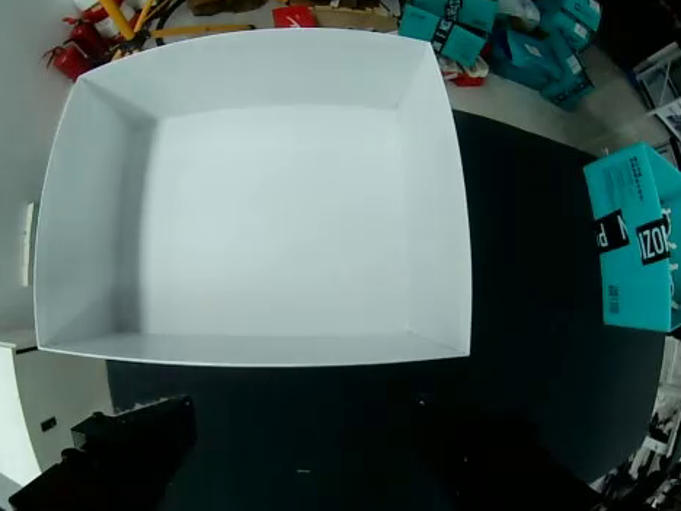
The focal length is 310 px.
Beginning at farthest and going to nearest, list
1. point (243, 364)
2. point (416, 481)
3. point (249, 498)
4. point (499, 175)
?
point (499, 175), point (416, 481), point (249, 498), point (243, 364)

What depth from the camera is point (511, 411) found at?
35.6 cm

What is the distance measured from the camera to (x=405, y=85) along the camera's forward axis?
1.052ft

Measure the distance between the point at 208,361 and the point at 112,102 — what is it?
340mm

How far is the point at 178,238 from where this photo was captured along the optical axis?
0.328 m

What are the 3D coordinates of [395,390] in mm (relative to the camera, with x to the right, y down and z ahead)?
(69, 159, 339)

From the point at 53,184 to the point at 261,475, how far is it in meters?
0.416

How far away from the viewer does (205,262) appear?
32.9 centimetres

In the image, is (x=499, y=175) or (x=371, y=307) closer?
(x=371, y=307)

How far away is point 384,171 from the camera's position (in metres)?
0.367

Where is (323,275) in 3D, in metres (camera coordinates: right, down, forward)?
(-0.019, 0.023, 0.344)

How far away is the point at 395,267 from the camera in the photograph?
0.355 metres

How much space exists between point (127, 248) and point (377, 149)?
0.337 meters

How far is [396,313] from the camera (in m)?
0.349

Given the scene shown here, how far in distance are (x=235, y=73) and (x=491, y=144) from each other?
1.164 feet

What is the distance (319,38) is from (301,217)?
20.1 centimetres

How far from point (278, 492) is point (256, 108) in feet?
1.652

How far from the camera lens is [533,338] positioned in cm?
37.2

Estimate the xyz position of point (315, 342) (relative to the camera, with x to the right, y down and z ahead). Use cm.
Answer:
(-2.4, 8.5, 29.2)

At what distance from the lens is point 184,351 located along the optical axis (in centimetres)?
22.7

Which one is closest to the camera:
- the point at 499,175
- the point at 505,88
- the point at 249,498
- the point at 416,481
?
the point at 249,498

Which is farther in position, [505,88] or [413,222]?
[505,88]

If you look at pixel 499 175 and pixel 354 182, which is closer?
pixel 354 182
